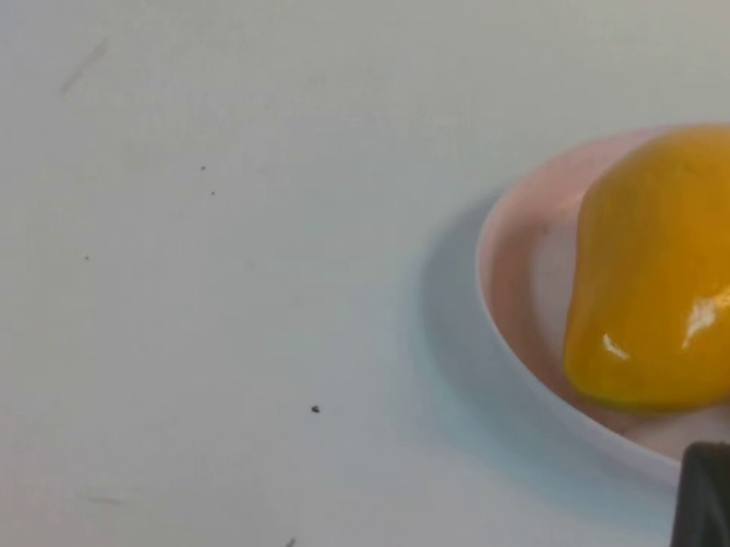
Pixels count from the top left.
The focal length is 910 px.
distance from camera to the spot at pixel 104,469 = 26.9 cm
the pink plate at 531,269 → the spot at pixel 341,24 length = 22.1 cm
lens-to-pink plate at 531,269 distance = 32.7 cm
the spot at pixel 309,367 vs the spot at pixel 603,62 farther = the spot at pixel 603,62
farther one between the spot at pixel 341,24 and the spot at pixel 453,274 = the spot at pixel 341,24
